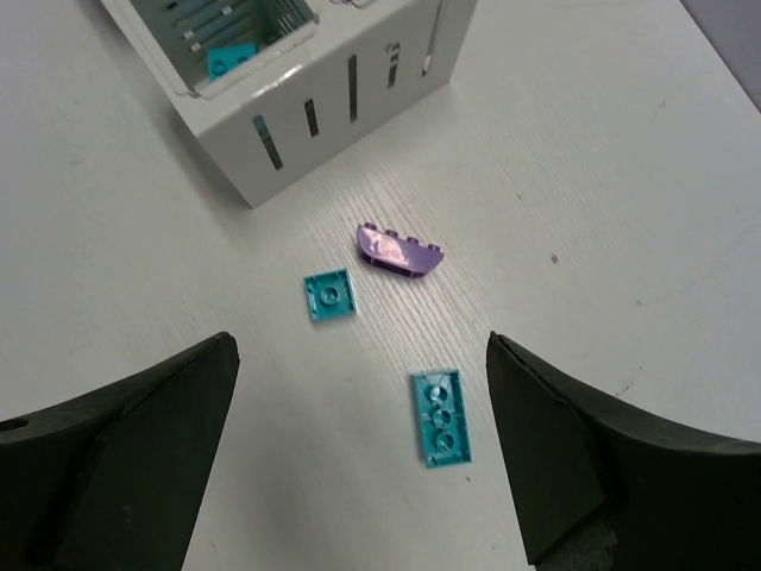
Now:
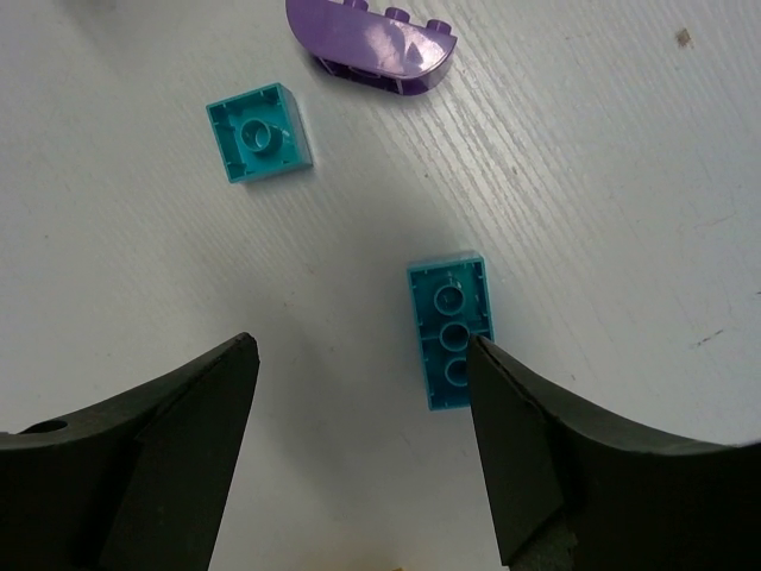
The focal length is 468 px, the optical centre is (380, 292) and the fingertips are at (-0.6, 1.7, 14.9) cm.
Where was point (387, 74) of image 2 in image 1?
[406, 268]
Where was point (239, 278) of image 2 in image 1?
[300, 383]
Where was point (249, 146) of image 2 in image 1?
[325, 300]
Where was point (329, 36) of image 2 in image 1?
[377, 247]
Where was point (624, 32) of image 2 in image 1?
[526, 254]
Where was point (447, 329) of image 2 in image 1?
[438, 414]
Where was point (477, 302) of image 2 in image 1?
[455, 398]
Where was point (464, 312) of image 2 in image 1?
[448, 403]
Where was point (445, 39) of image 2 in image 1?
[437, 254]
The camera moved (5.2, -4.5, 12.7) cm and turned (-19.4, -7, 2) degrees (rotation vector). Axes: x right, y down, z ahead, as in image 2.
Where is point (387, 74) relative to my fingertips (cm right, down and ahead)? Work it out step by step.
Same point in image 1: (406, 268)
Lens distortion: small
With the camera's turn undone = (406, 268) rotated by (19.4, 7, -2) degrees = (465, 96)
Parallax in x = 465 - 387 = 78 px
Pixels from centre = 465 - 380 = 85 px
Depth = (focal length * move right - pixels from centre * move ahead) / parallax = (468 * 5.2 - 85 * 12.7) / 78 = (2433.6 - 1079.5) / 78 = 1354.1 / 78 = 17.4 cm
Right of the camera = (x - centre x) * depth / focal length = (387 - 380) * 17.4 / 468 = 0.3 cm
Down from the camera = (y - centre y) * depth / focal length = (74 - 292) * 17.4 / 468 = -8.1 cm
Offset = (right, down, depth) - fingertips = (0.3, -8.1, 17.4) - (-0.6, 1.7, 14.9) = (0.9, -9.8, 2.5) cm
Is that point where the fingertips would close? no
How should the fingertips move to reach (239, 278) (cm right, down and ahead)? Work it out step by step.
Same point in image 1: (300, 383)
Lens distortion: small
With the camera's turn undone = (300, 383) rotated by (19.4, 7, -2) degrees = (359, 224)
Parallax in x = 359 - 239 = 120 px
Pixels from centre = 359 - 380 = -21 px
Depth = (focal length * move right - pixels from centre * move ahead) / parallax = (468 * 5.2 - (-21) * 12.7) / 120 = (2433.6 - (-266.7)) / 120 = 2700.3 / 120 = 22.5 cm
Right of the camera = (x - centre x) * depth / focal length = (239 - 380) * 22.5 / 468 = -6.8 cm
Down from the camera = (y - centre y) * depth / focal length = (278 - 292) * 22.5 / 468 = -0.7 cm
Offset = (right, down, depth) - fingertips = (-6.8, -0.7, 22.5) - (-0.6, 1.7, 14.9) = (-6.2, -2.4, 7.6) cm
Is that point where the fingertips would close? no
